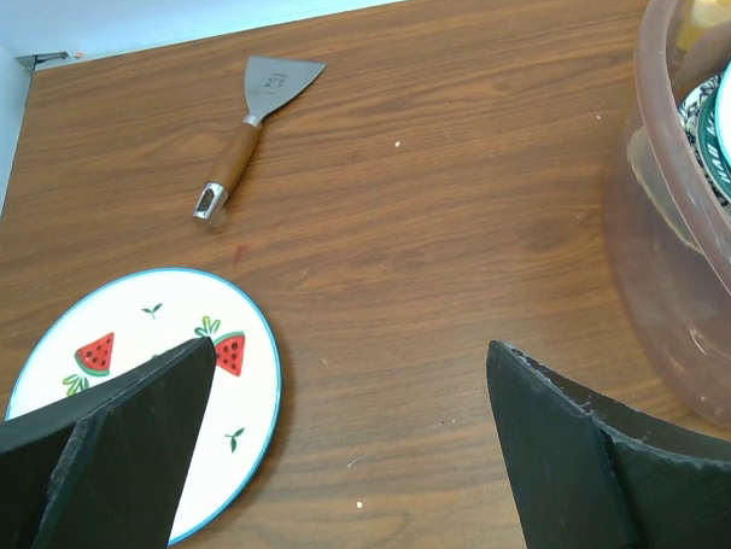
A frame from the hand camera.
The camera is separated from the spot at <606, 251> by 375 millimetres.
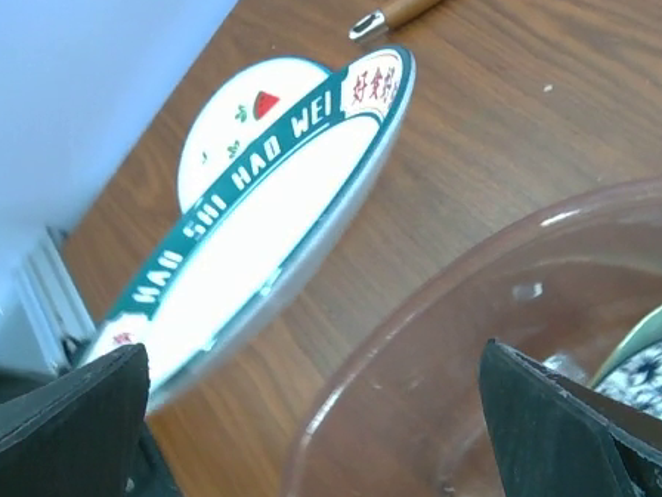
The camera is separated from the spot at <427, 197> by 498 millimetres.
